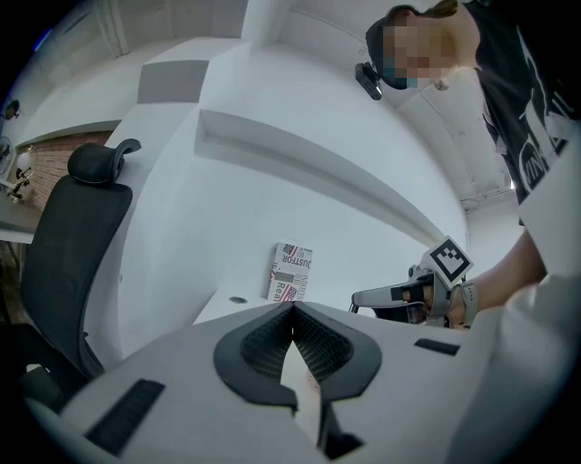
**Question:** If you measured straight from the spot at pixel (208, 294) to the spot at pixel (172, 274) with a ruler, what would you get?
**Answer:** 7.1 inches

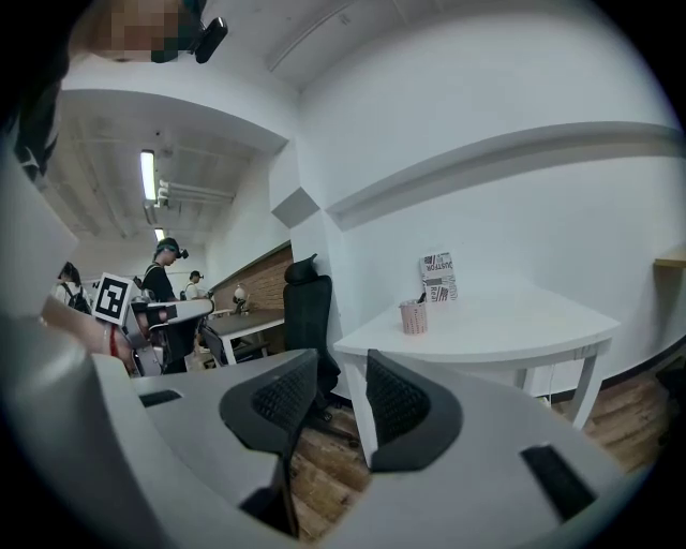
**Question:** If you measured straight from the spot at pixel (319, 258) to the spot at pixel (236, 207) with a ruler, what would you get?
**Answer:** 98.4 inches

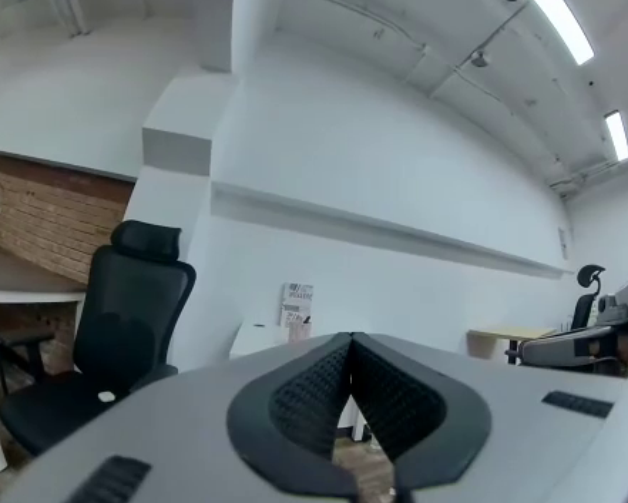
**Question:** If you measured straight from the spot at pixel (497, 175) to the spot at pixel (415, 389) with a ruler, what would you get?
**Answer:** 117.2 inches

